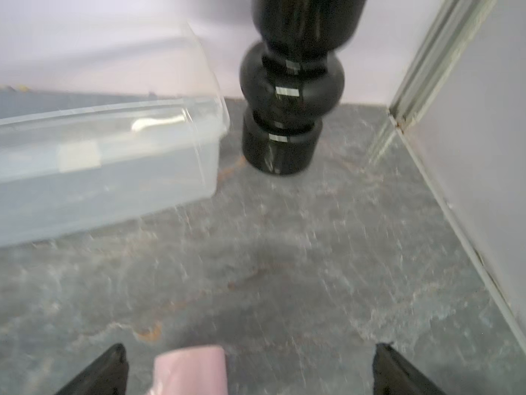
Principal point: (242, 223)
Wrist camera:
Please report the offset of the black vase from the fingertips as a signed x, y, z triple in mm along the camera axes x right, y forward, z up.
(39, 125, 164)

